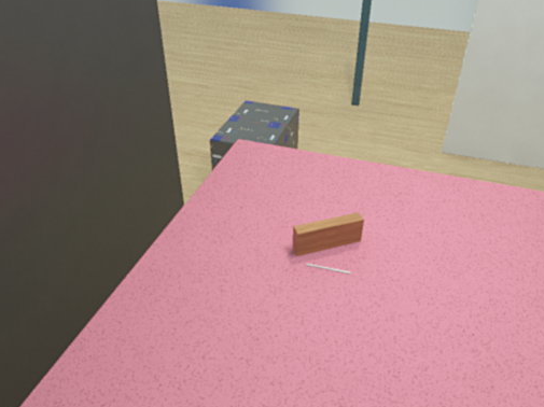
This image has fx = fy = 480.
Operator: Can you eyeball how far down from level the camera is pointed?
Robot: 36°
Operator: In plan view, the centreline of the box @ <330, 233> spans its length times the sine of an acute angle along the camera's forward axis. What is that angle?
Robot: 19°
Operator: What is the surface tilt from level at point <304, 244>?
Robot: 90°
